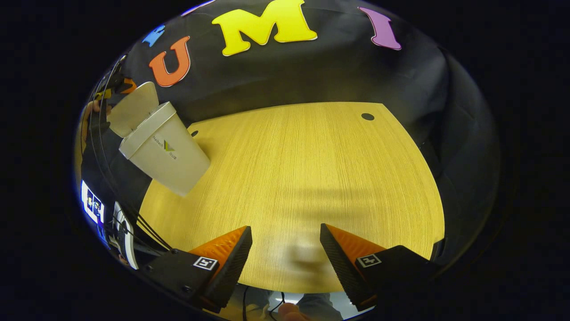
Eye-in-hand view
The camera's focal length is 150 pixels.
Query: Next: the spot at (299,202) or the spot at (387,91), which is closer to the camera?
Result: the spot at (299,202)
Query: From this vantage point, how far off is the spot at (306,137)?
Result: 458 millimetres
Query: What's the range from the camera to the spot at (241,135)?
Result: 533 millimetres
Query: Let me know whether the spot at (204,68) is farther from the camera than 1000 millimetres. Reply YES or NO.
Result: NO
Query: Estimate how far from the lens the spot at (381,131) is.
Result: 414 millimetres
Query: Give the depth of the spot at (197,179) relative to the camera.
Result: 421 millimetres
